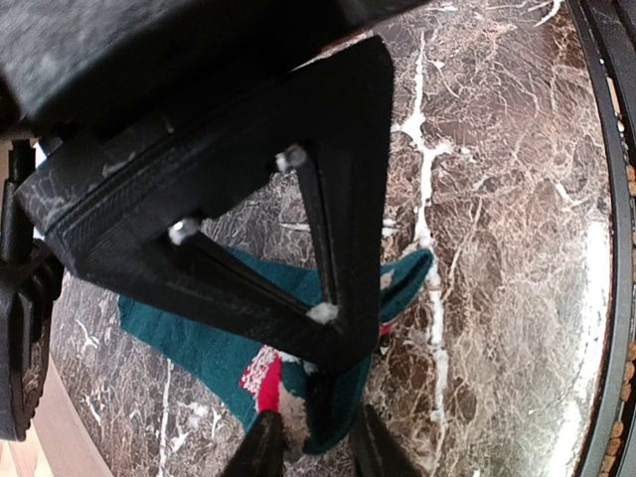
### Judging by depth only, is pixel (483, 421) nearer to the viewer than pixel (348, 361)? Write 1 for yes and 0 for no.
0

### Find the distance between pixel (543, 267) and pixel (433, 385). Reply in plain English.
The segment joining pixel (543, 267) and pixel (433, 385) has a length of 7.0 cm.

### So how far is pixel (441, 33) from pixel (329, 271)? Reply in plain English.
The distance separating pixel (441, 33) and pixel (329, 271) is roughly 23.0 cm.

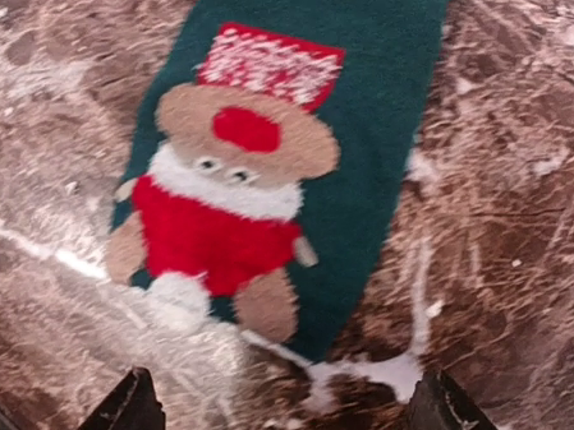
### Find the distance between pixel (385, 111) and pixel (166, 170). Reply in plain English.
The segment joining pixel (385, 111) and pixel (166, 170) has a length of 6.5 cm.

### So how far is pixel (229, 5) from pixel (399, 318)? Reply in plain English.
The distance separating pixel (229, 5) and pixel (399, 318) is roughly 11.1 cm.

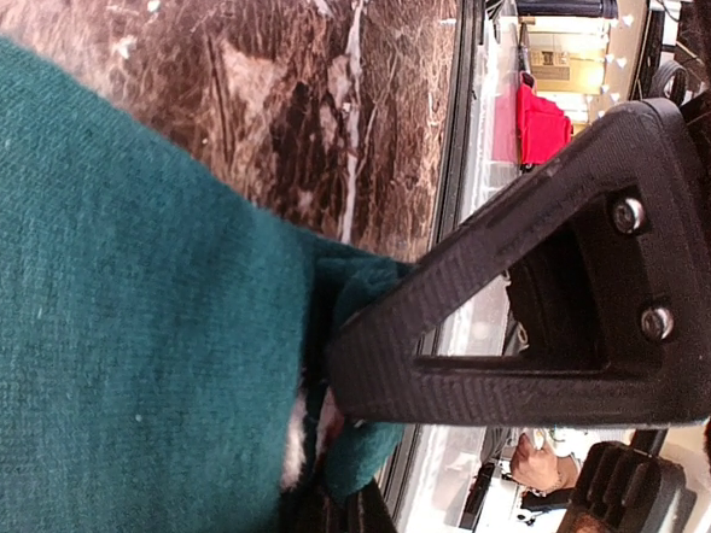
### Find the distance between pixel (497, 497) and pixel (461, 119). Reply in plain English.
The segment joining pixel (497, 497) and pixel (461, 119) has a length of 85.4 cm.

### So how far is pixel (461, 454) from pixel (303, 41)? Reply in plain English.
The distance separating pixel (461, 454) and pixel (303, 41) is roughly 39.8 cm.

